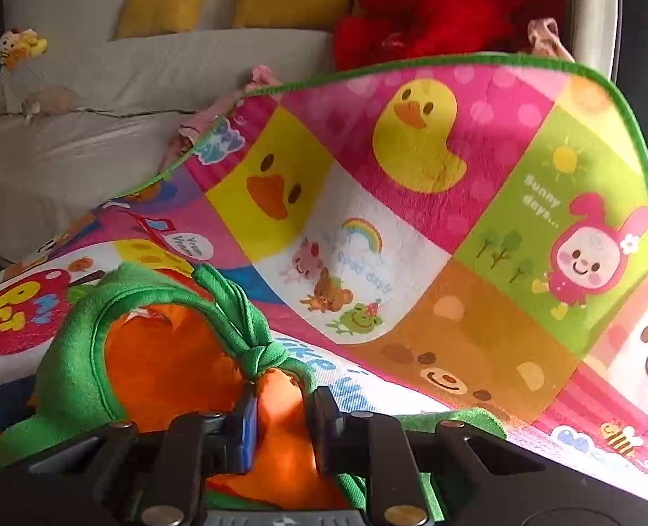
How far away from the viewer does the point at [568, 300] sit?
~389 mm

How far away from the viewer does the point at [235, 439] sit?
~89 mm

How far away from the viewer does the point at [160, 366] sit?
~159 mm

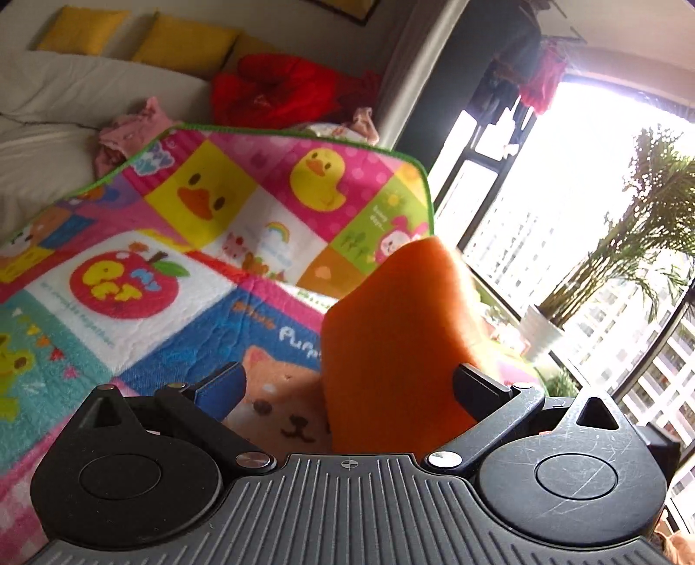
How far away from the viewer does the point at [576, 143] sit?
~1971 mm

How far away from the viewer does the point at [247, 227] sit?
~628 mm

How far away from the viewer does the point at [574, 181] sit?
~2039 mm

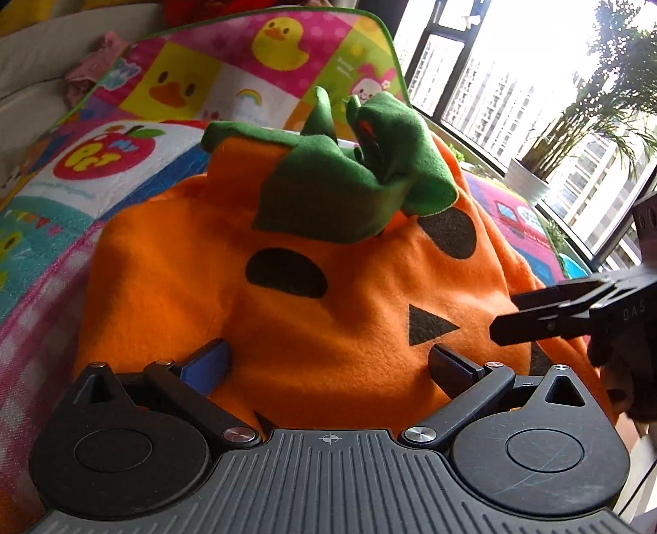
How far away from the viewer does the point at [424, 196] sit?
~187 mm

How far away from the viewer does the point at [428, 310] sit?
~182 mm

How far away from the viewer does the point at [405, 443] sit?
~58 mm

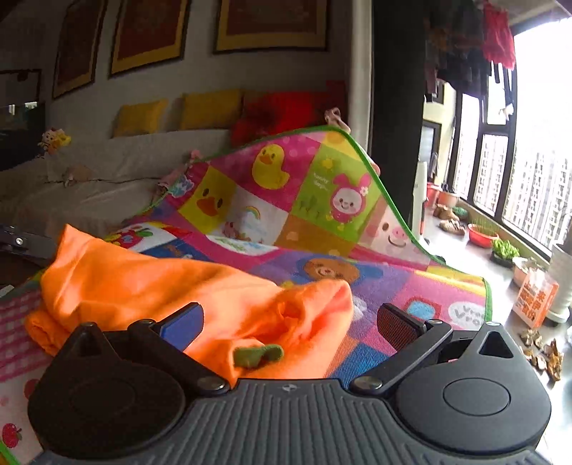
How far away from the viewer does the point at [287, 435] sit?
~41 mm

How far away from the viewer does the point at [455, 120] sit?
~2982 mm

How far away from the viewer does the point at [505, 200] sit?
~2037 mm

